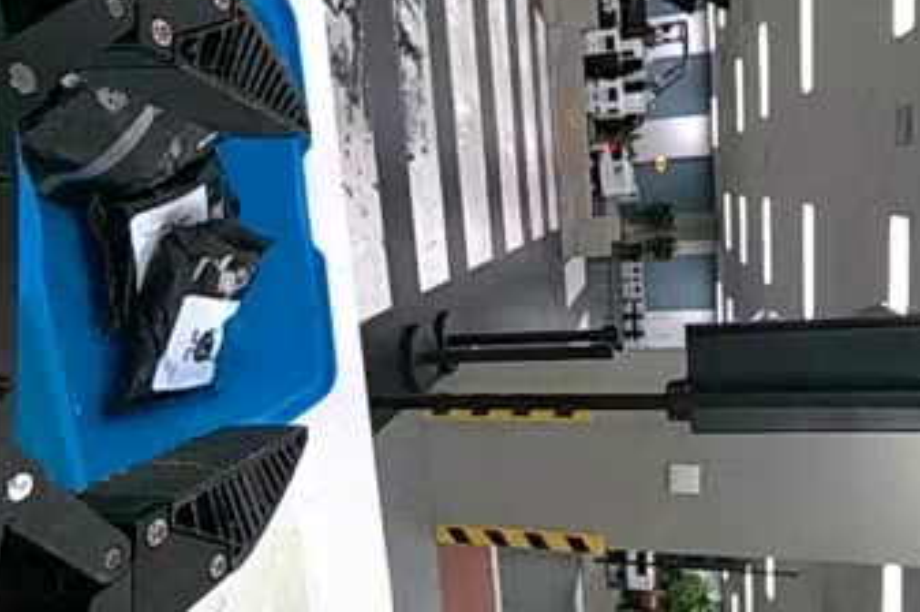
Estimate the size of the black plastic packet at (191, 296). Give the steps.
Physical size ≈ 12.6 cm
Edges: (148, 402), (224, 220)
Size in pixels = √((224 − 148)² + (402 − 220)²) = 197 px
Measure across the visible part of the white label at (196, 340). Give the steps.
Physical size ≈ 6.5 cm
Edges: (179, 389), (211, 299)
Size in pixels = √((211 − 179)² + (389 − 299)²) = 96 px
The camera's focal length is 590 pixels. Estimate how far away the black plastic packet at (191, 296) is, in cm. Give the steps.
Depth = focal length × physical size ÷ size in pixels = 590 × 12.6 ÷ 197 = 37.7 cm
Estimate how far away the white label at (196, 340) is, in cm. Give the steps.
Depth = focal length × physical size ÷ size in pixels = 590 × 6.5 ÷ 96 = 39.9 cm
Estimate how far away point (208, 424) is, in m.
0.388
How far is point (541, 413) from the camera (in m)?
2.598
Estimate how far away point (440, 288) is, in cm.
305.1
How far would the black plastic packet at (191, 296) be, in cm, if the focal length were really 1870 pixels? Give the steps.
Depth = focal length × physical size ÷ size in pixels = 1870 × 12.6 ÷ 197 = 119.6 cm
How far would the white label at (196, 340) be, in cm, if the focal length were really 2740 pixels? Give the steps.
Depth = focal length × physical size ÷ size in pixels = 2740 × 6.5 ÷ 96 = 185.5 cm
